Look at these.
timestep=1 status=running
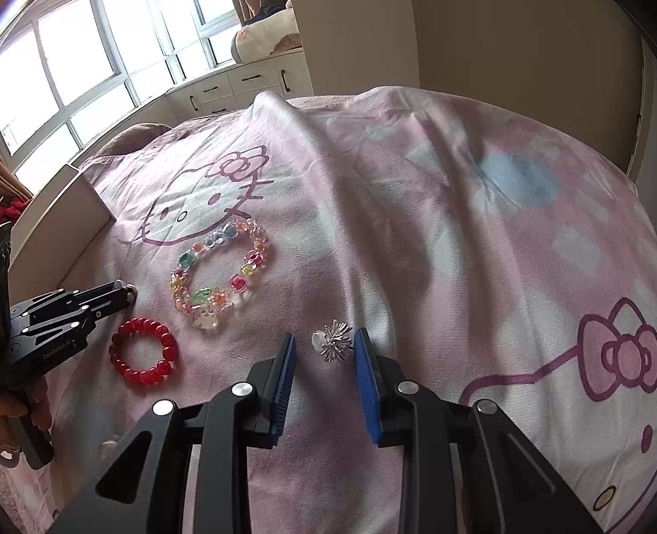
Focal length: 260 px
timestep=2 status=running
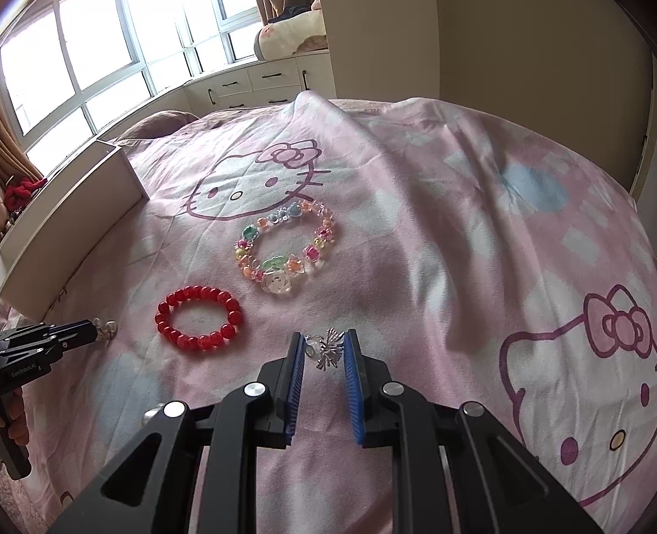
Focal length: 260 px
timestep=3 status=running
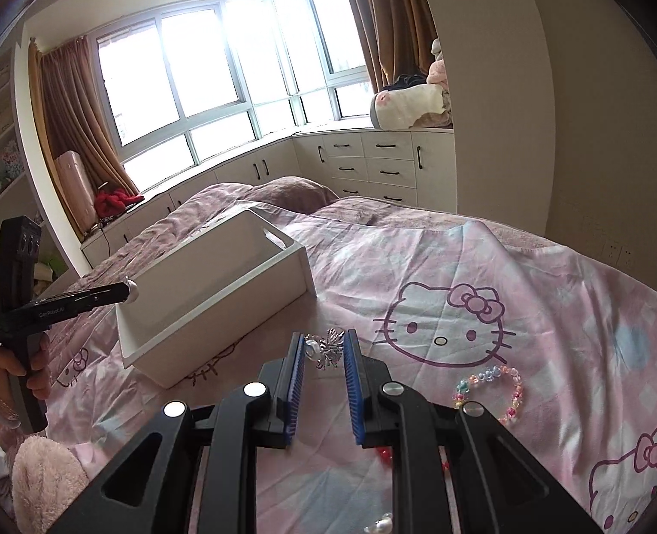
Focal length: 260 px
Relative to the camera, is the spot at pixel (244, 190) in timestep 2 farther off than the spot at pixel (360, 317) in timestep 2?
yes
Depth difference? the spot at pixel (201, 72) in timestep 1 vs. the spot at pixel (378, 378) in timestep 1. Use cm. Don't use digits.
one hundred seventy-four centimetres
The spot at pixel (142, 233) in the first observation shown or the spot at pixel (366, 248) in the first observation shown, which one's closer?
the spot at pixel (366, 248) in the first observation shown
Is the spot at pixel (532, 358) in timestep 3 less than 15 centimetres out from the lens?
no
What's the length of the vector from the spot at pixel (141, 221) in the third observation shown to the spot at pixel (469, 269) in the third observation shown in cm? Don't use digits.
one hundred seventy-eight centimetres
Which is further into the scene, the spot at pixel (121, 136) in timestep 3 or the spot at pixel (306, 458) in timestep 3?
the spot at pixel (121, 136) in timestep 3
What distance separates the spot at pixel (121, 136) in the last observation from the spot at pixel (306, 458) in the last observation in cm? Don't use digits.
two hundred forty-eight centimetres
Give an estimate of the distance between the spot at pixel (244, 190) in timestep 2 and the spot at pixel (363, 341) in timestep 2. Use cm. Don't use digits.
nineteen centimetres
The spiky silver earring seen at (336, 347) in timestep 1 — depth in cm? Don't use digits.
twelve centimetres
